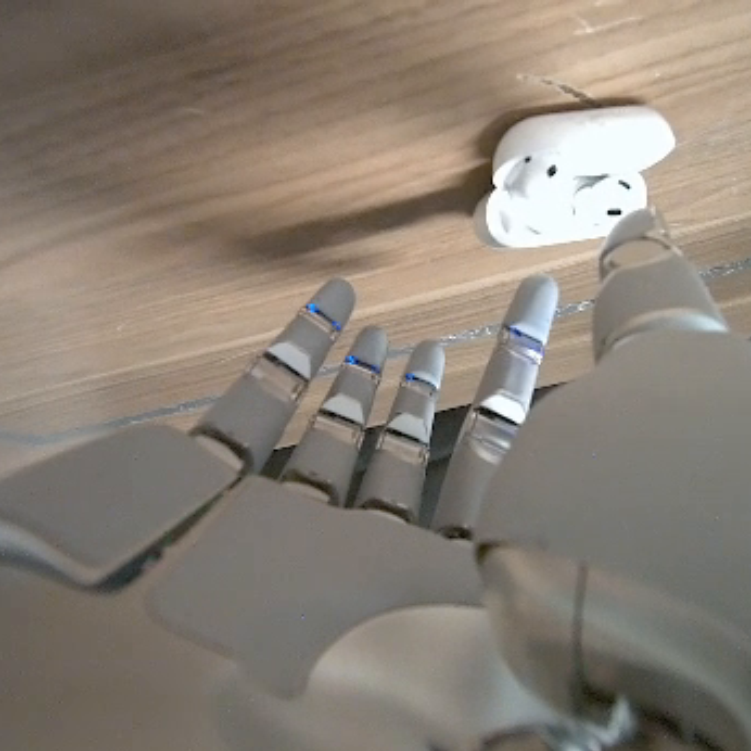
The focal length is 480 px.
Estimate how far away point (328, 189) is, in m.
0.17
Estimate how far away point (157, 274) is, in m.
0.20
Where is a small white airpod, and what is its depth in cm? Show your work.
Position in the image: (571, 159)
Edges: (566, 114), (582, 239)
Span in the image = sqrt((582 - 566)^2 + (239 - 114)^2) = 126 px
Actual span ≈ 4.3 cm
Distance = focal length * actual span / span in the image = 480 * 4.3 / 126 = 16.4 cm
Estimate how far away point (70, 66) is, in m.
0.11
